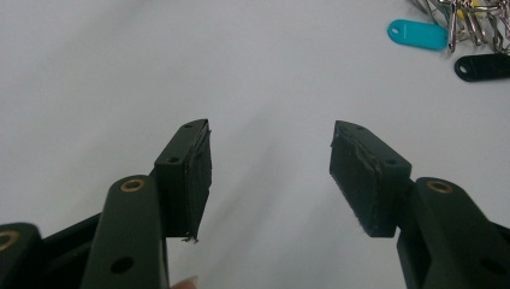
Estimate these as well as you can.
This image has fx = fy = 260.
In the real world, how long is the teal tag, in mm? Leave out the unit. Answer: 46
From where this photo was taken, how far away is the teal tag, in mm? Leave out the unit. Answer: 200
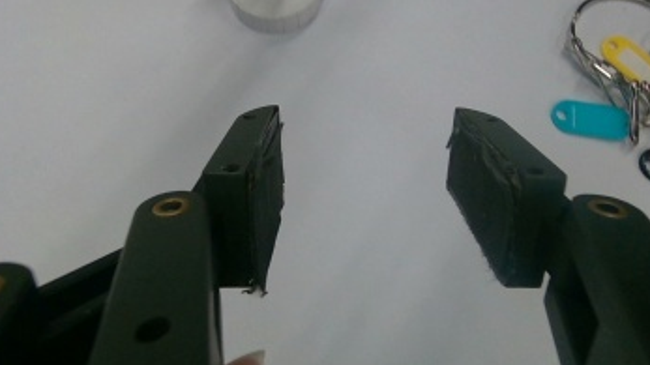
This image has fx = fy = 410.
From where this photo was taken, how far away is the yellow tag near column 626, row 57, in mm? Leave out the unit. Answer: 262
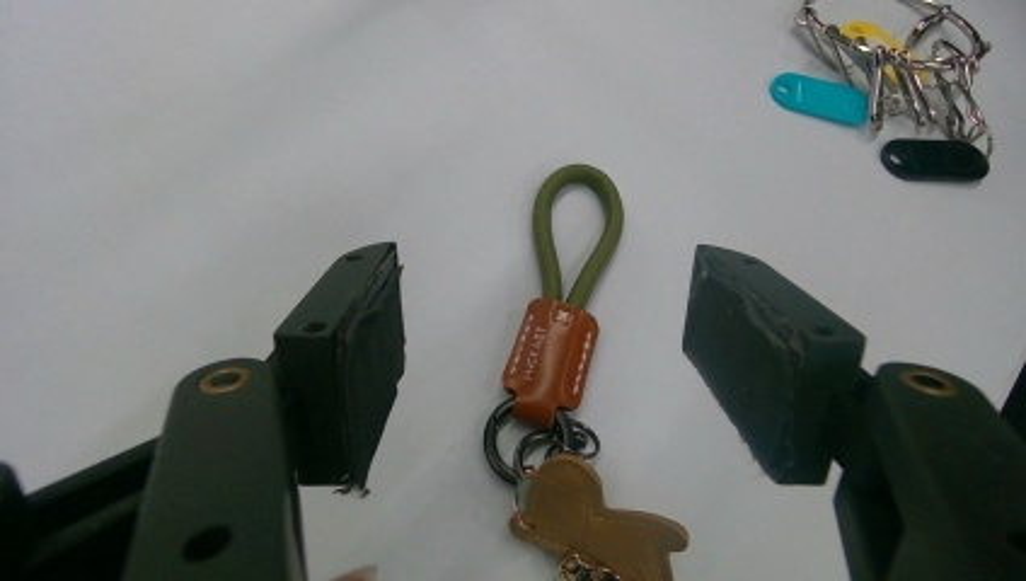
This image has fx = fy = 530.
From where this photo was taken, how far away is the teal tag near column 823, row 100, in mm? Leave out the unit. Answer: 241
